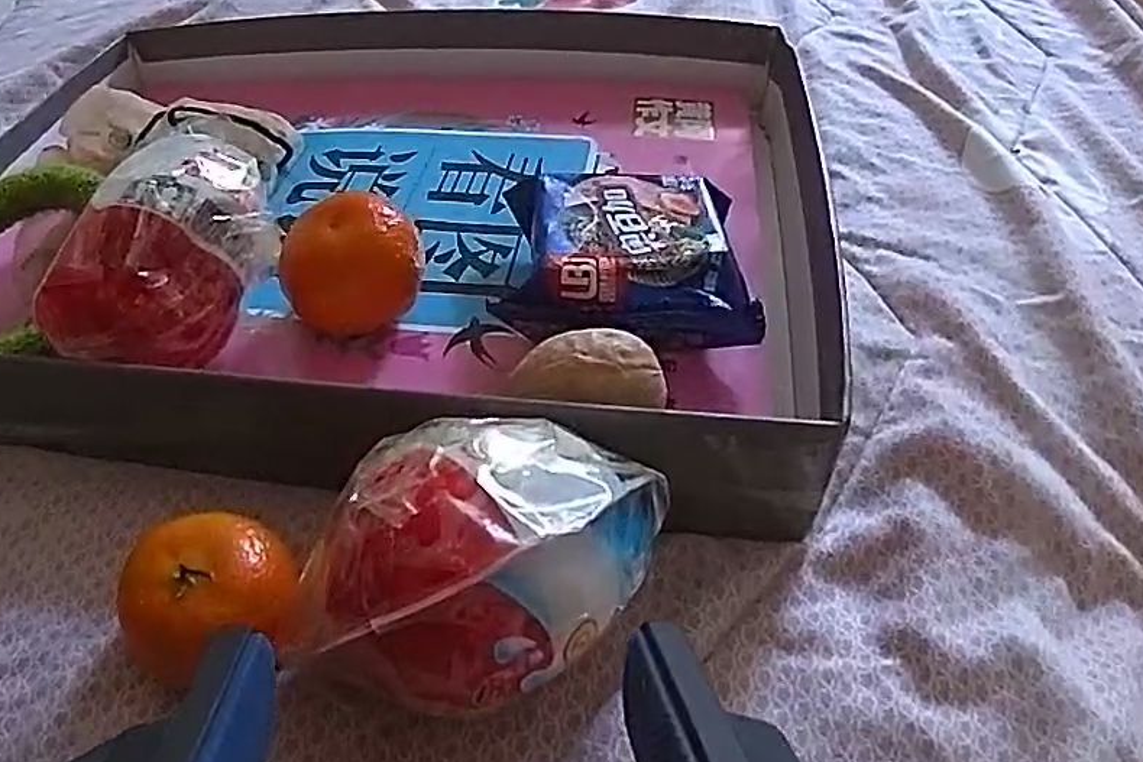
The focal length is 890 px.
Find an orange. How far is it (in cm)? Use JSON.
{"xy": [356, 256], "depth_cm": 22.8}
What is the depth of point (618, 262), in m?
0.216
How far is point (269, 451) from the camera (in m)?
0.210
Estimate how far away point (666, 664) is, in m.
0.107
